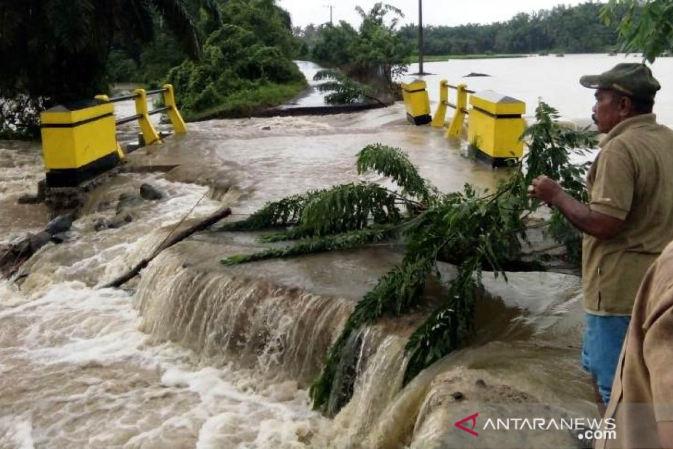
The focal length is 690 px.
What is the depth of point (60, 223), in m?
8.969
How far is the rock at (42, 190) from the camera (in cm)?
1041.4
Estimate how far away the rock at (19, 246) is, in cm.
835.9
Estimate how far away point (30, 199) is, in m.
10.617
